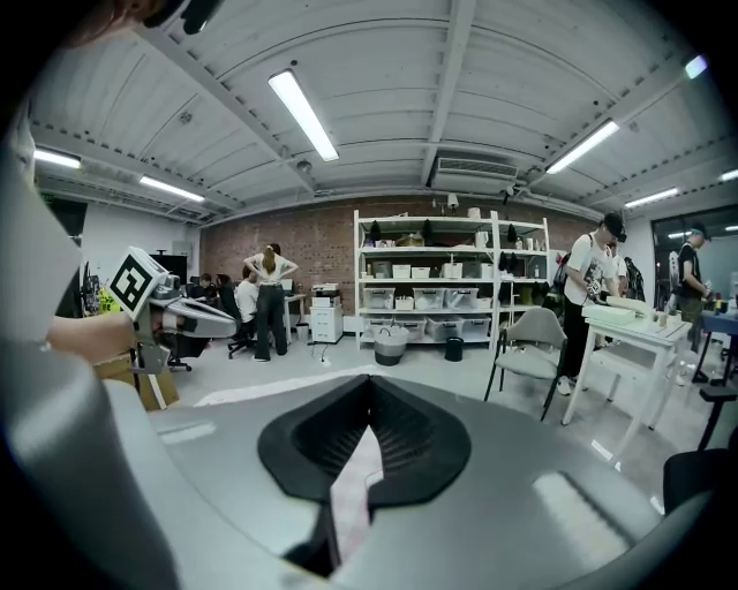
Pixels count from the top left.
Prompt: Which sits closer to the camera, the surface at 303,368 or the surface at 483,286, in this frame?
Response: The surface at 303,368, it seems.

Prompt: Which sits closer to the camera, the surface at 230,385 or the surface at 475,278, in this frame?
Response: The surface at 230,385, it seems.

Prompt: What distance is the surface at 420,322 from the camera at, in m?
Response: It's about 2.21 m away.

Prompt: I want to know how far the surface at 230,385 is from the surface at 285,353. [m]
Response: Just about 0.92 m.

